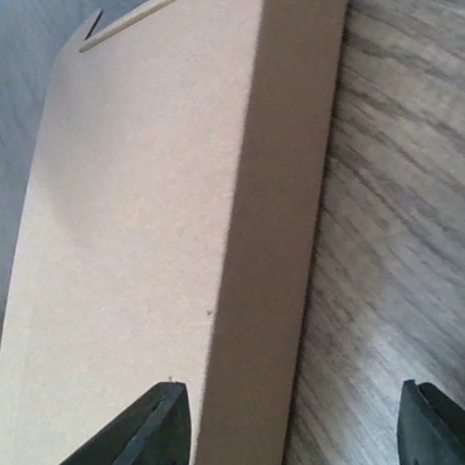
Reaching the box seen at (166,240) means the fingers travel 4cm to the left, 1cm up and 5cm forward.
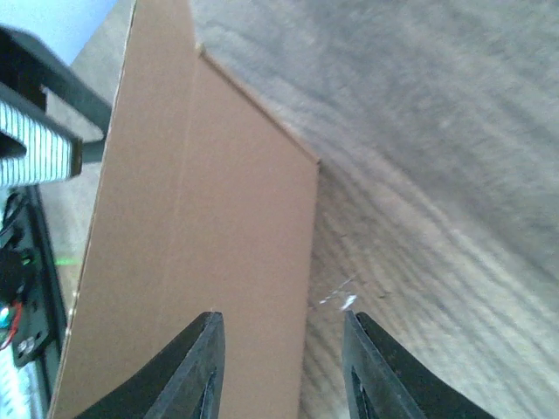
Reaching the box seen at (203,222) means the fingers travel 3cm to the left, 1cm up and 6cm forward.
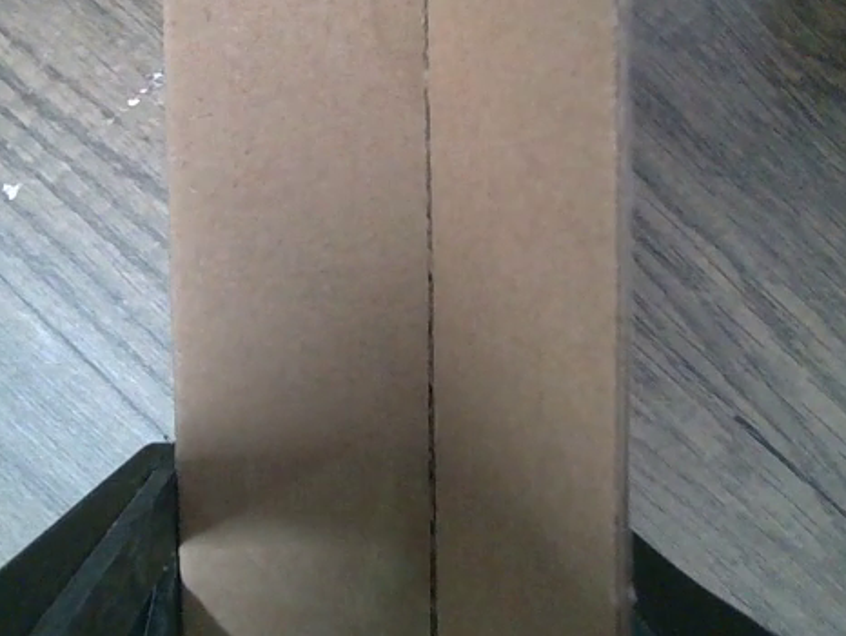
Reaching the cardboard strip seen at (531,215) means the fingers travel 2cm to the right, 4cm up and 1cm back.
